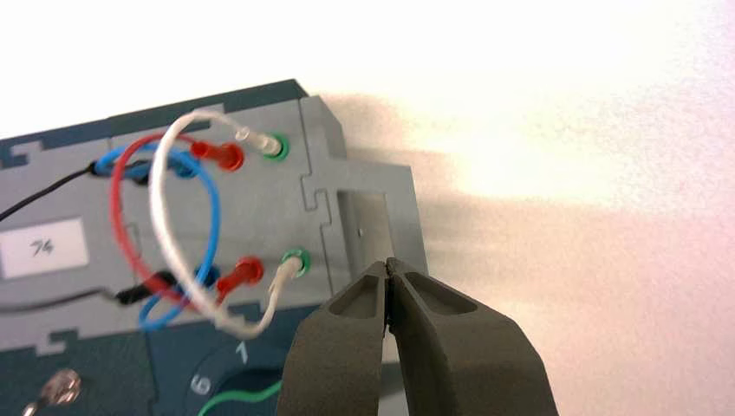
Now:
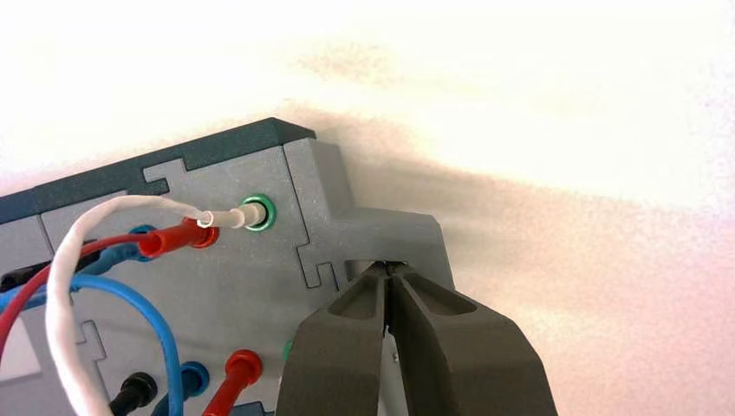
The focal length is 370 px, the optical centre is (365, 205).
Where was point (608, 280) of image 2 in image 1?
[548, 173]
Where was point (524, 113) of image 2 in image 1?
[454, 47]
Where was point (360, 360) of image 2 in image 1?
on the gripper
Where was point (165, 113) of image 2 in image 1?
[174, 86]
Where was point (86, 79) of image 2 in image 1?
[111, 68]
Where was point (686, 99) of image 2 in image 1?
[579, 19]
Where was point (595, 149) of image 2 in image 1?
[516, 67]
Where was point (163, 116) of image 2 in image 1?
[172, 89]
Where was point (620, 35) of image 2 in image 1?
out of view
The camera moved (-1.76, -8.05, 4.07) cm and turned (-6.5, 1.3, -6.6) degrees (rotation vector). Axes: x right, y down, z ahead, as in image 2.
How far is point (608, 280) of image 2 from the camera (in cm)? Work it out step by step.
Same point in image 1: (548, 173)
Lens distortion: small
Without the rotation = (548, 173) rotated by (6.5, -1.3, 6.6) degrees = (545, 152)
Disparity in y = 152 − 280 = -128 px
Pixels from centre = 152 − 205 = -53 px
Depth = (focal length × move down − pixels from centre × move ahead) / disparity = (370 × (-8.05) − (-53) × 4.07) / (-128) = (-2978.5 − (-215.71)) / (-128) = -2762.79 / (-128) = 21.6 cm
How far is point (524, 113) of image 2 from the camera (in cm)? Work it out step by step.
Same point in image 1: (454, 47)
Lens distortion: small
Without the rotation = (454, 47) rotated by (6.5, -1.3, 6.6) degrees = (471, 8)
Disparity in y = 8 − 113 = -105 px
Pixels from centre = 8 − 205 = -197 px
Depth = (focal length × move down − pixels from centre × move ahead) / disparity = (370 × (-8.05) − (-197) × 4.07) / (-105) = (-2978.5 − (-801.79)) / (-105) = -2176.71 / (-105) = 20.7 cm
